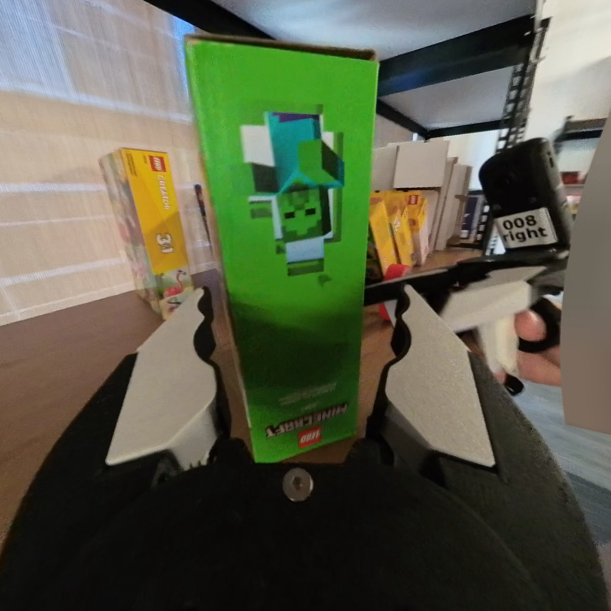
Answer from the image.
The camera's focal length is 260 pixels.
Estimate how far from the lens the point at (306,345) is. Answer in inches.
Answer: About 6.6 inches from the camera.
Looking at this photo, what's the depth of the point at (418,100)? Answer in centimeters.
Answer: Approximately 126.0 centimeters.
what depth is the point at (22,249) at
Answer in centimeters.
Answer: About 44.6 centimeters.
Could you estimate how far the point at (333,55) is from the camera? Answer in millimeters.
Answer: 106 millimeters.
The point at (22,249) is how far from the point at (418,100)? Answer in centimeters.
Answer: ~161.0 centimeters
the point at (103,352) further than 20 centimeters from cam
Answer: Yes.
